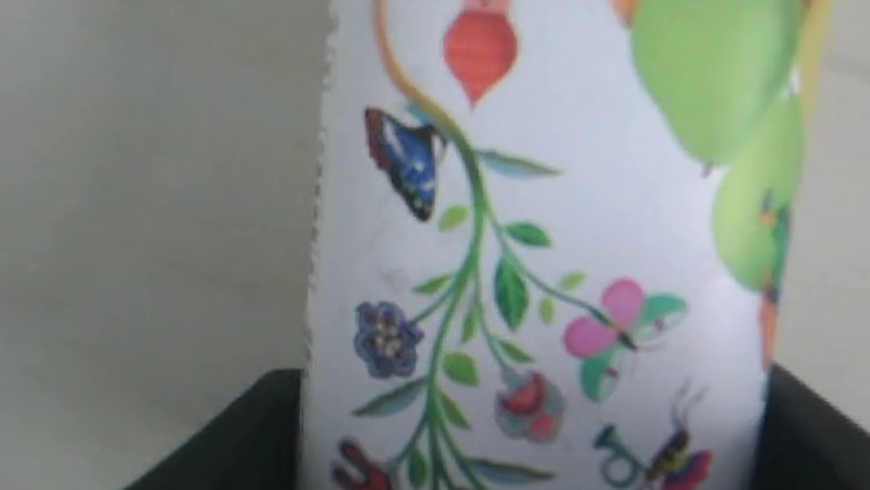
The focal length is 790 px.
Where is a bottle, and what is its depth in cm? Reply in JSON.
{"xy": [546, 253], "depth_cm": 8.7}
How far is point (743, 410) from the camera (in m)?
0.10
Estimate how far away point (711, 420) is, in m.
0.09
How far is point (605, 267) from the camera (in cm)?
8.7
